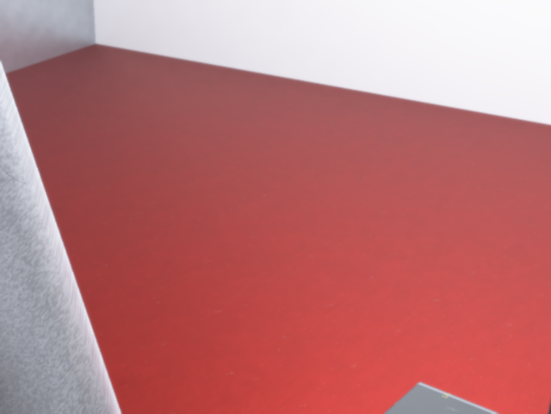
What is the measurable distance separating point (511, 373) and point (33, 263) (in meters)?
1.931

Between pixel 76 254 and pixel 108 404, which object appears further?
pixel 76 254

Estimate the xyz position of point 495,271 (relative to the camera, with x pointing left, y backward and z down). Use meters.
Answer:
(-0.545, -2.519, 0.159)

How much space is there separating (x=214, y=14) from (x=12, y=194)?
12.865ft

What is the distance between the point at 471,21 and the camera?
3.592 metres

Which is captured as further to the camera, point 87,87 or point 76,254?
point 87,87

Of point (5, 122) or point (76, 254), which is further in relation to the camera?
point (76, 254)

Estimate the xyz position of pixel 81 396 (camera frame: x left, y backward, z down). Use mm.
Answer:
(56, -291, 54)

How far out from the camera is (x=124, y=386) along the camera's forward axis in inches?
79.42

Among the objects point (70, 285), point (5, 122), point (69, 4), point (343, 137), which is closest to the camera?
point (5, 122)

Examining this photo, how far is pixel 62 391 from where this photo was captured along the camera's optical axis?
28.3 cm

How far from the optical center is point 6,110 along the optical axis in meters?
0.268

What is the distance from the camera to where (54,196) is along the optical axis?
288.9 centimetres

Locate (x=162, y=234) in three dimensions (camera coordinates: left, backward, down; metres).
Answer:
(0.297, -2.673, 0.071)

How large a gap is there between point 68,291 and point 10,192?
3.7 cm

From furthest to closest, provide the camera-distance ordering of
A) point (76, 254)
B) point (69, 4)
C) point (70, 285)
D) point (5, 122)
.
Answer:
point (69, 4) > point (76, 254) > point (70, 285) > point (5, 122)

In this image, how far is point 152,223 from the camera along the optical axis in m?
2.732

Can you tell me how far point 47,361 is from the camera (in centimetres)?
27.8

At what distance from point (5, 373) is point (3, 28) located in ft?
12.713

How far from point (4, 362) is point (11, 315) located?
0.013m

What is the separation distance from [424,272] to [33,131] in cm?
152.3

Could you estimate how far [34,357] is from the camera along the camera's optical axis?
10.82 inches

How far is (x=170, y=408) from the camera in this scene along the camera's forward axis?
1953mm
